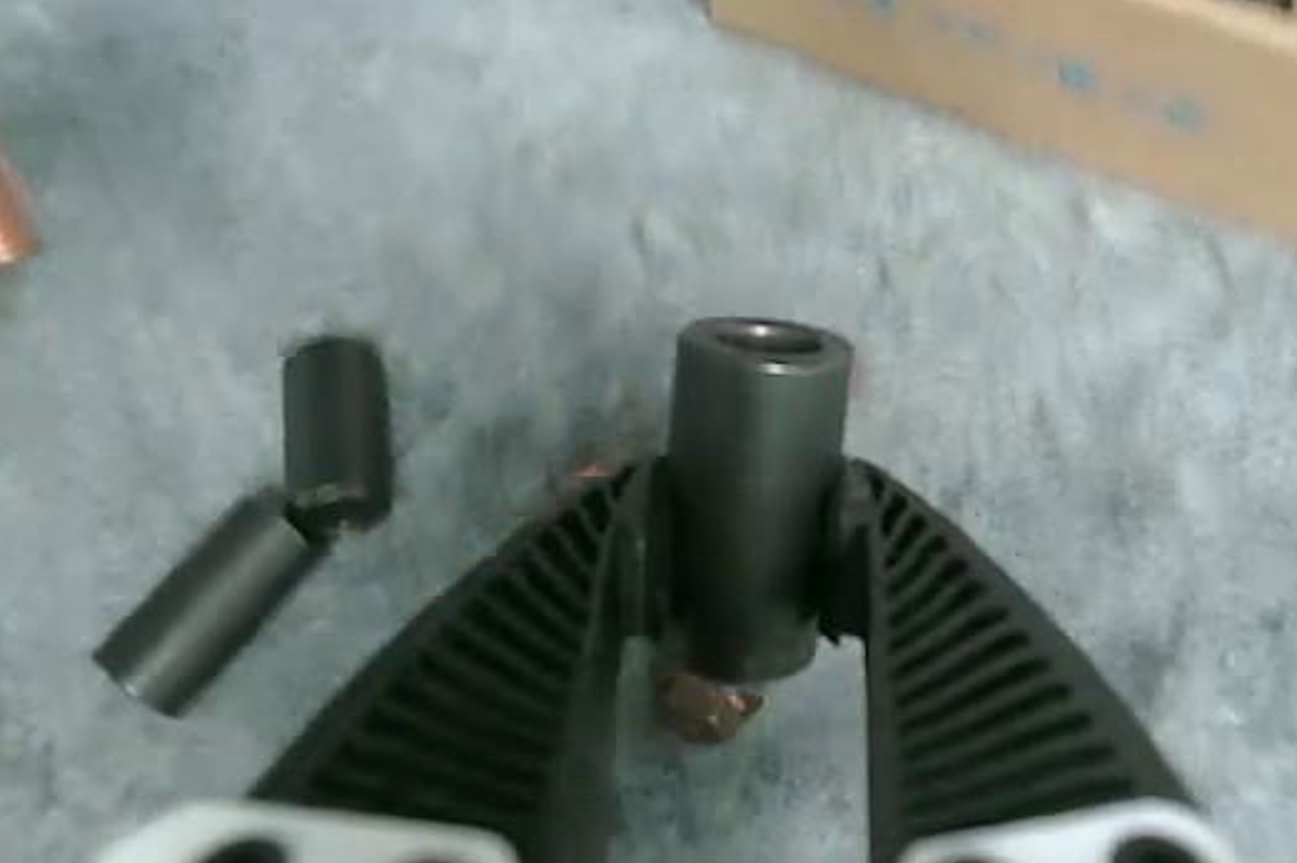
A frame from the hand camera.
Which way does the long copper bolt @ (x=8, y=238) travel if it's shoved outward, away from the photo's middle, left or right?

left

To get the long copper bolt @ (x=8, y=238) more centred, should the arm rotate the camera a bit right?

no

